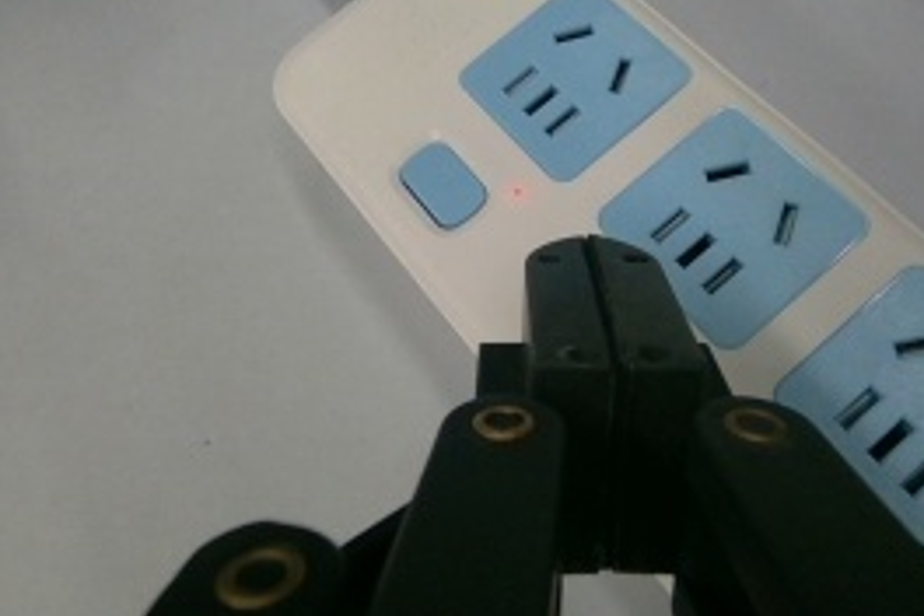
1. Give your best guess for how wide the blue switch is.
0.4 inches
